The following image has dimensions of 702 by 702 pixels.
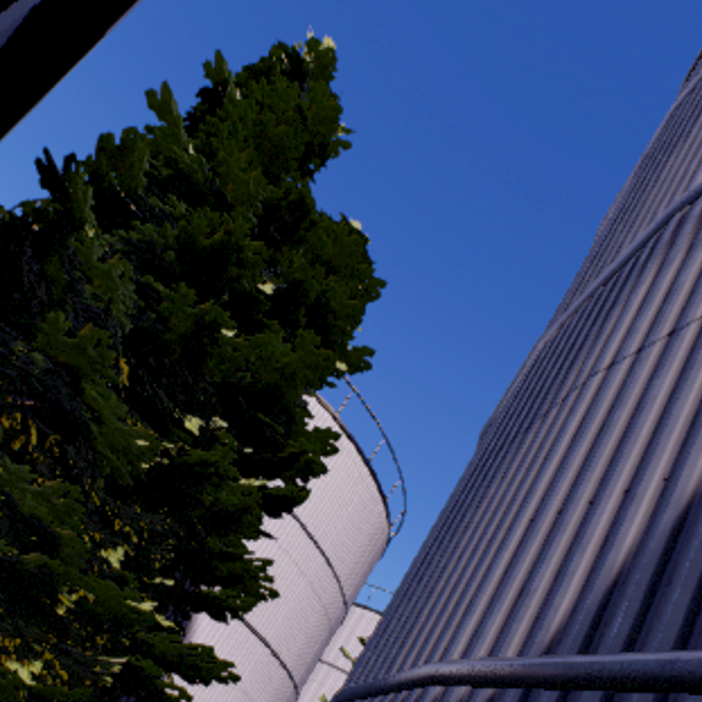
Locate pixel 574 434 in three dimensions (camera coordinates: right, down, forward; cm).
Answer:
(102, 43, 352)

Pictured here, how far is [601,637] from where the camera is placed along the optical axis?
2233mm

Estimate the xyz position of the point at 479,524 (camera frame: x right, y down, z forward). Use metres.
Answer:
(0.67, 0.96, 3.90)

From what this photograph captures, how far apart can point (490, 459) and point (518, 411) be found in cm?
41

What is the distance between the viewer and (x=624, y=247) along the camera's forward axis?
17.8 ft

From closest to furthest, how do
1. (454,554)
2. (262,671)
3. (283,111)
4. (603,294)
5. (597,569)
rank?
(597,569) → (454,554) → (603,294) → (283,111) → (262,671)

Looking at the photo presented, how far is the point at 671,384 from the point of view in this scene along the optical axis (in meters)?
3.10

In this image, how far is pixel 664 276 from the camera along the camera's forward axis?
4040 mm

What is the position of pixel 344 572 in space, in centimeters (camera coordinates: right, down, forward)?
(-27, 691, 2155)

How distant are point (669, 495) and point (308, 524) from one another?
1798 centimetres

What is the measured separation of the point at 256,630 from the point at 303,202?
11.4 meters

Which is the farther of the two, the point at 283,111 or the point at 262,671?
the point at 262,671

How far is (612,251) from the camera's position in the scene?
18.7ft

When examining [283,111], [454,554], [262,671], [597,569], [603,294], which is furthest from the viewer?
[262,671]

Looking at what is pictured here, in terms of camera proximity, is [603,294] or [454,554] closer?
[454,554]

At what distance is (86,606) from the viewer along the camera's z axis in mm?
9281

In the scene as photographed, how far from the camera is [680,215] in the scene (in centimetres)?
453

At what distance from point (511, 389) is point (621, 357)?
2.66 m

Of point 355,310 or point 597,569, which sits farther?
point 355,310

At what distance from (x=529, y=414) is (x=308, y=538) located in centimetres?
1612

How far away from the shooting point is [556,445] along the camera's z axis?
3597 millimetres

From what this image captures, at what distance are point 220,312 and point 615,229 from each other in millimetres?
5437

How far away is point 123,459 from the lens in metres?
8.87
